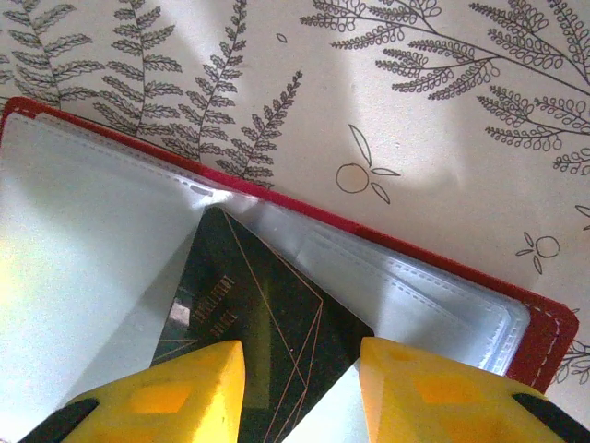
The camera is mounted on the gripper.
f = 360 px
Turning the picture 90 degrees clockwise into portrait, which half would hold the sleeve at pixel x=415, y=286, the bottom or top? bottom
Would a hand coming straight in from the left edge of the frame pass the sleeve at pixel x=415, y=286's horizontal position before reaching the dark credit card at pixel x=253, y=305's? no
